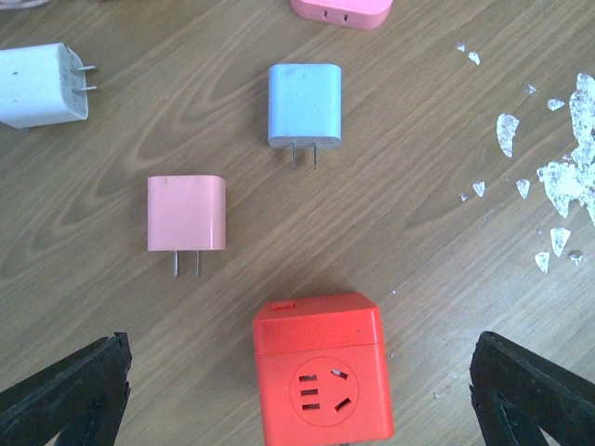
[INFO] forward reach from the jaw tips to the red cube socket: 5.2 centimeters
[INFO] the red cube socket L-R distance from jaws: 1.0 centimeters right
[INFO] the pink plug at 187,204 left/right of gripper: left
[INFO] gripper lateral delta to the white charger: 14.5 centimeters left
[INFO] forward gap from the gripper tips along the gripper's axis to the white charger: 14.8 centimeters
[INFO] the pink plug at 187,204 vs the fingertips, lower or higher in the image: higher
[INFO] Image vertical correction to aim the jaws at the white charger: up
